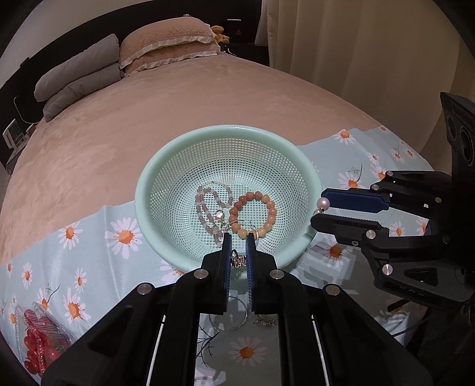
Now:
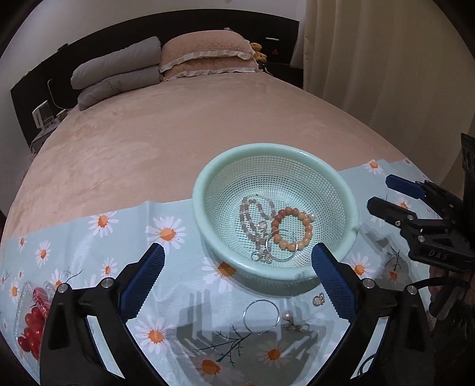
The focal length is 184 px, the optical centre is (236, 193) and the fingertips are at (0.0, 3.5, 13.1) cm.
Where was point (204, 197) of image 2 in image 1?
[147, 195]
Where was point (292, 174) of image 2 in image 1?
[251, 156]
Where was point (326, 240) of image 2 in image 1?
[292, 223]
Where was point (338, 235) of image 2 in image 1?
[302, 215]
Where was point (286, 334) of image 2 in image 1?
[257, 330]
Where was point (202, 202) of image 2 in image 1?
[144, 202]
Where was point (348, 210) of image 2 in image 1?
[311, 188]
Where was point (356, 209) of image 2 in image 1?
[320, 185]
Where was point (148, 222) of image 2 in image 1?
[106, 227]
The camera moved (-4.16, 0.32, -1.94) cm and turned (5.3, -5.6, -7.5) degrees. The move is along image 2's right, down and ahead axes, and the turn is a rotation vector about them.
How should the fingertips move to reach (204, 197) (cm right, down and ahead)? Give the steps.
Match in image 1: (147, 195)
Lens distortion: too large to triangulate
Estimated depth ≈ 20.9 cm
Right of the camera ≈ -3.8 cm
Down from the camera ≈ 0.4 cm
From the fingertips = (right, down, depth) - fingertips = (-3.8, 0.4, 20.9) - (0.0, 3.5, 13.1) = (-3.8, -3.1, 7.8) cm
Would the fingertips close on that exact spot? no
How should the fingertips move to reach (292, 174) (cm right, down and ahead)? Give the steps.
Match in image 1: (251, 156)
Lens distortion: too large to triangulate
Estimated depth ≈ 29.4 cm
Right of the camera ≈ 9.2 cm
Down from the camera ≈ -3.1 cm
From the fingertips = (right, down, depth) - fingertips = (9.2, -3.1, 29.4) - (0.0, 3.5, 13.1) = (9.2, -6.6, 16.3) cm
Would the fingertips close on that exact spot? no
